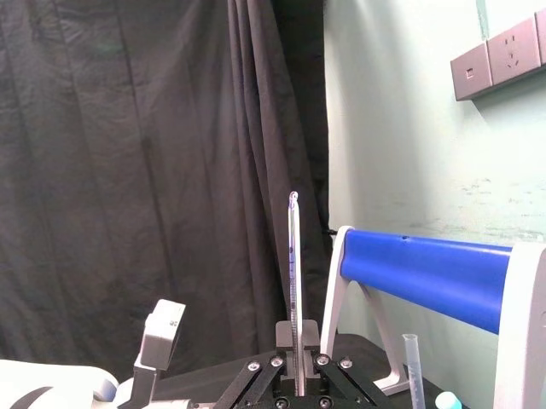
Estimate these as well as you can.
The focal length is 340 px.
Question: How much distance separates the camera from the point at 107,83? Use a full sentence.
Answer: The camera sees the point at 107,83 at a depth of 1115 mm.

Question: Is the point at 322,102 less than 500 mm from the camera? Reply YES or NO.
Answer: NO

Question: Which is closest to the camera between the point at 506,221 and the point at 308,27? Use a full sentence.
Answer: Out of the point at 506,221 and the point at 308,27, closest to the camera is the point at 506,221.

Question: distance between the point at 361,14 and the point at 450,299? Use a full sentence.
Answer: The point at 450,299 lies at a distance from the point at 361,14 of about 987 mm.

Question: Tell me how far into the scene the point at 235,201 sits, measured from the camera. Use a full sentence.
Answer: Relative to the camera, the point at 235,201 sits at a depth of 1114 mm.

Question: What's the camera depth reading for the point at 450,299? Use a full sentence.
Answer: The point at 450,299 lies at roughly 307 mm from the camera.

Question: Could you estimate how far the point at 361,14 is from the camera? Use a full sentence.
Answer: Measured from the camera, the point at 361,14 is 1015 mm away.

